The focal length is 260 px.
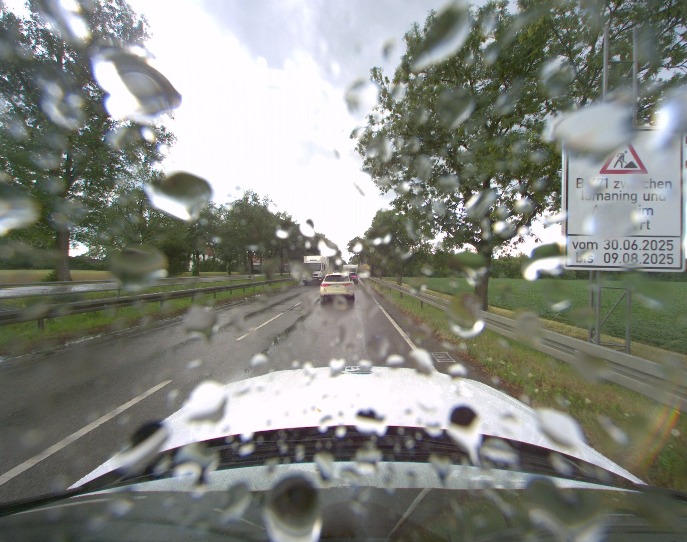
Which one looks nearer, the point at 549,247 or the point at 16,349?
the point at 549,247

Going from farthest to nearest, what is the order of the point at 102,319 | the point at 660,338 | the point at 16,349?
the point at 660,338 → the point at 102,319 → the point at 16,349

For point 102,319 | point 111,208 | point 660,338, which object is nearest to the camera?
point 102,319

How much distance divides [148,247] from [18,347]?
37.0m

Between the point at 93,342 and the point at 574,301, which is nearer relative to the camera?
the point at 93,342

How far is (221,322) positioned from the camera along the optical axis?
7.87 m

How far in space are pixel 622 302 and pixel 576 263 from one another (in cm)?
2735

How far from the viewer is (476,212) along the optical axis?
39.9 ft

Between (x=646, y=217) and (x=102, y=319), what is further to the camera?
(x=102, y=319)

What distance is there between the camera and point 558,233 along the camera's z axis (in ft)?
15.2

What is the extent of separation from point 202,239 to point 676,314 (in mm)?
49898

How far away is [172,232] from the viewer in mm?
34671

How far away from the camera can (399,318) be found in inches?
320

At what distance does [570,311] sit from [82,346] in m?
23.6

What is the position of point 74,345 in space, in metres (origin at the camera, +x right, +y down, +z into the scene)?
(-5.88, 1.61, 5.52)

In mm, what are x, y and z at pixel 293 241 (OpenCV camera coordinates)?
(-10794, -5481, 50925)

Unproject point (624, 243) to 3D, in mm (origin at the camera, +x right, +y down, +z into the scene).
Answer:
(4838, -452, 4507)

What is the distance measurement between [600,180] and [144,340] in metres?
9.69

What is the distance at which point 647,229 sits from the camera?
177 inches

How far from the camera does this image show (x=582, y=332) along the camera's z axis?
10.7 metres

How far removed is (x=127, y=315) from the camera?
8.35 m

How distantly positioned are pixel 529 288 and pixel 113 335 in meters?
46.3

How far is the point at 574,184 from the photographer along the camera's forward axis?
15.0ft
